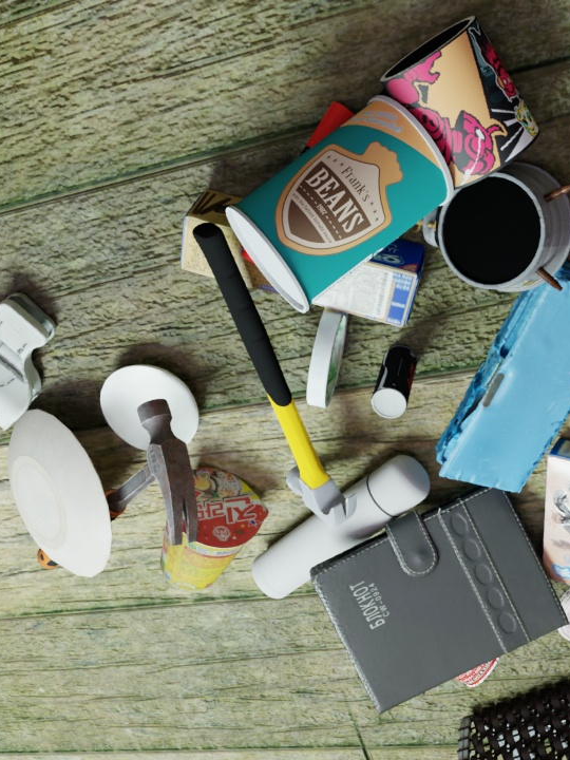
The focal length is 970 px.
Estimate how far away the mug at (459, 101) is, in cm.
74.7
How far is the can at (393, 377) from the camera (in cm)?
87.0
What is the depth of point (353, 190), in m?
0.70
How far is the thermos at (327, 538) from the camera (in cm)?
99.1
